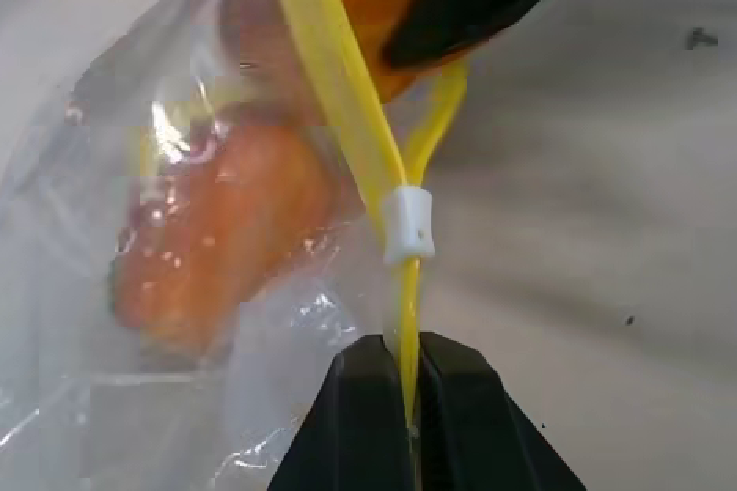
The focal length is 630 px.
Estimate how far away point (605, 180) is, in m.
0.145
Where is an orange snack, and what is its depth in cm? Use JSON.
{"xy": [249, 195], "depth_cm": 16.5}
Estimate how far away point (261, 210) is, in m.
0.164
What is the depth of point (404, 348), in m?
0.088
